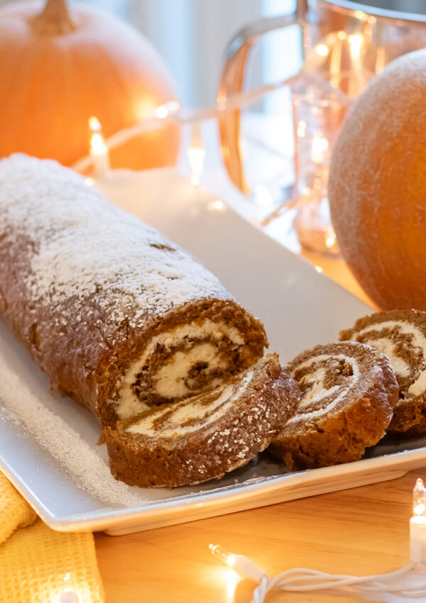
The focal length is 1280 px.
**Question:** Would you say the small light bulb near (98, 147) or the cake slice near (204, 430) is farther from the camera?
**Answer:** The small light bulb

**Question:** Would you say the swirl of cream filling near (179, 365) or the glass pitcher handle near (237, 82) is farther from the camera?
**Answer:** The glass pitcher handle

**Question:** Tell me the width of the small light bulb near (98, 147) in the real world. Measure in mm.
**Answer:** 11 mm

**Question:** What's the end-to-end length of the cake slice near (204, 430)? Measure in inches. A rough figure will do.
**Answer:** 3 in

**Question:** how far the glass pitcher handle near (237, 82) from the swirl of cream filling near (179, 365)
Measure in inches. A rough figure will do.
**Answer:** 10 in

